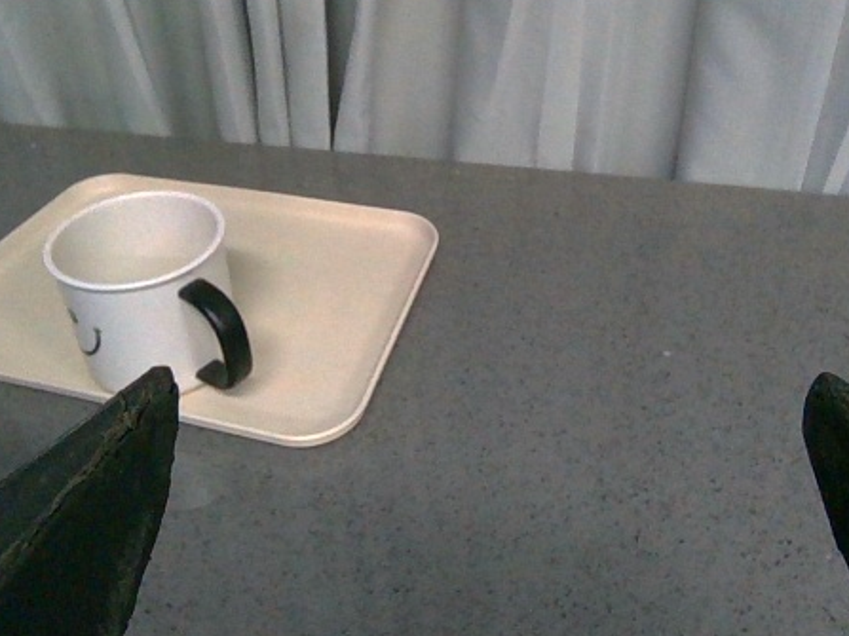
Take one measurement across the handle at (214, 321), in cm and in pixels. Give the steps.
Actual span ≈ 5.9 cm
Endpoints: (205, 281), (230, 386)
Span in the image = √((230 − 205)² + (386 − 281)²) = 108 px
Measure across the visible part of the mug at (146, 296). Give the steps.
Actual span ≈ 8.4 cm
Endpoints: (68, 313), (228, 280)
Span in the image = √((228 − 68)² + (313 − 280)²) = 163 px
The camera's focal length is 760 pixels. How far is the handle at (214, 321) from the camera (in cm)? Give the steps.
Depth = focal length × actual span / span in the image = 760 × 5.9 / 108 = 41.5 cm
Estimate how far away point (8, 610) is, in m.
0.065
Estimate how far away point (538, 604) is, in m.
0.324
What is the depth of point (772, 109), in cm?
57.0
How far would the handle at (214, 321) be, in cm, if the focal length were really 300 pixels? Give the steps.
Depth = focal length × actual span / span in the image = 300 × 5.9 / 108 = 16.4 cm
